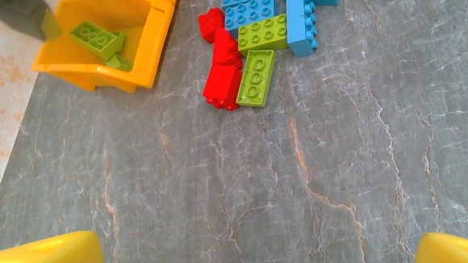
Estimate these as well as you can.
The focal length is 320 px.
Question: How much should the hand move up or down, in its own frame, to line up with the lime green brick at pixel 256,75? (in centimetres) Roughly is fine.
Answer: Down 3cm.

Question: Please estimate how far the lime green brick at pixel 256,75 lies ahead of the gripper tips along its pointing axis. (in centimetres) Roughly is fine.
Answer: 27cm.

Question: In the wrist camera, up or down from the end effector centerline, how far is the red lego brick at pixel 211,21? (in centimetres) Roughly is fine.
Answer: Up 2cm.

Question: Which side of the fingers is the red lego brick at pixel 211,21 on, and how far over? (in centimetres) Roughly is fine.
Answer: Left 6cm.

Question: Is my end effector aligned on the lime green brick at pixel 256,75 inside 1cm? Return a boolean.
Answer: False

